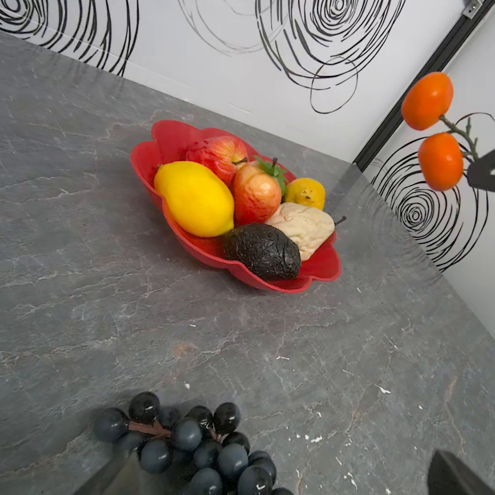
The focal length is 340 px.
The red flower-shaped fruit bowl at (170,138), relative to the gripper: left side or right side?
left
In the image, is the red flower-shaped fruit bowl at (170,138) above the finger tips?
yes
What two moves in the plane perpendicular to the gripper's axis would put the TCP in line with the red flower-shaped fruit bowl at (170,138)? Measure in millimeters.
126 left; 38 up
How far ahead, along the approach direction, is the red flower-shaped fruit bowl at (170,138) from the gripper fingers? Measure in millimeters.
350
